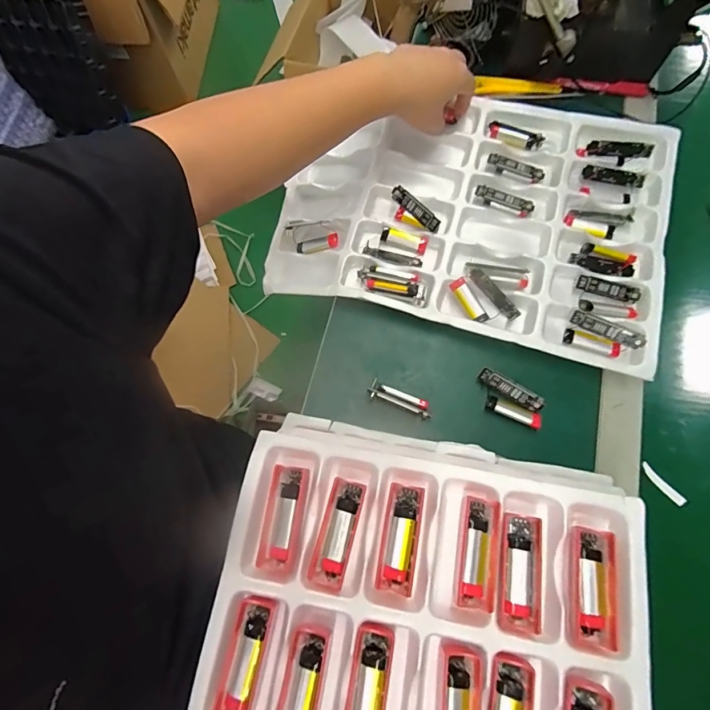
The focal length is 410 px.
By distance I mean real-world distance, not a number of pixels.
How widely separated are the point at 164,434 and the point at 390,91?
1.363 ft

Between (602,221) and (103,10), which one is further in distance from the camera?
(103,10)

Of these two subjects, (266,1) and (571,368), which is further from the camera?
(266,1)

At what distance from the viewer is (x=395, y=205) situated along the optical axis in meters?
0.504

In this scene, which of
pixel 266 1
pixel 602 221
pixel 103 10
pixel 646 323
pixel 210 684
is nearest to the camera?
pixel 210 684

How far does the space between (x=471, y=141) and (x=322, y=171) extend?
0.193 m

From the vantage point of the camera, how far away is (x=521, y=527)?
327mm

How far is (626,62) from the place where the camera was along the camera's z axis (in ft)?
1.695

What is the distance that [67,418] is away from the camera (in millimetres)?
383

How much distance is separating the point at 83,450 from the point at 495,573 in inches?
15.37

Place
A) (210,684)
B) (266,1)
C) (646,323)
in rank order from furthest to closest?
(266,1) → (646,323) → (210,684)

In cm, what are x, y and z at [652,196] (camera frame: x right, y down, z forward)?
(35.3, -18.9, 48.2)

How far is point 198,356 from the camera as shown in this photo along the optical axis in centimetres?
128.1

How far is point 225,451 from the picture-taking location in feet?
1.495

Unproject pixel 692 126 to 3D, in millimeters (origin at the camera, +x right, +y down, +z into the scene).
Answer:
(437, -295, 526)

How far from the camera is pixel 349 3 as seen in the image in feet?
3.906

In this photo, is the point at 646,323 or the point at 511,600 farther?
the point at 646,323

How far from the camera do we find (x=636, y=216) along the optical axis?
1.559ft

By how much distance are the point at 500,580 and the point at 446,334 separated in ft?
0.802

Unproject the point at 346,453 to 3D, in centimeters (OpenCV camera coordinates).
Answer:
(-0.7, 8.3, 34.2)

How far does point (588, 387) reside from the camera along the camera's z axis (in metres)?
0.434

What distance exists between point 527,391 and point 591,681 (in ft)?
0.754

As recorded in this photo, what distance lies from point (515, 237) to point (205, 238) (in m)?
1.154
